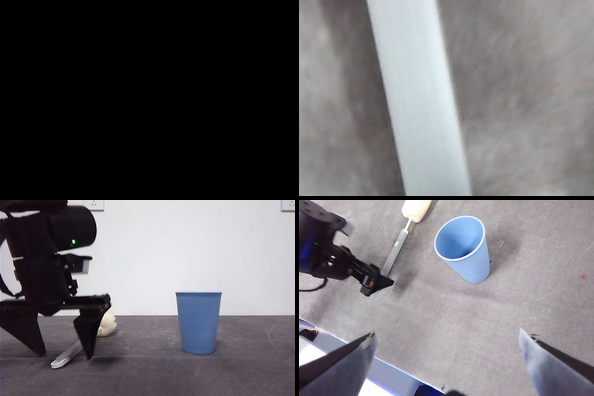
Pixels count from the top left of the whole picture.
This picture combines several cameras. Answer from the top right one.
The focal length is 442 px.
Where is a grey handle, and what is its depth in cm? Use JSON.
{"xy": [426, 149], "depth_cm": 12.7}
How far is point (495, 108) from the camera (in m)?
0.14
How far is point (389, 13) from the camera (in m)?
0.12
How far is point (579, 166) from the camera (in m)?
0.14
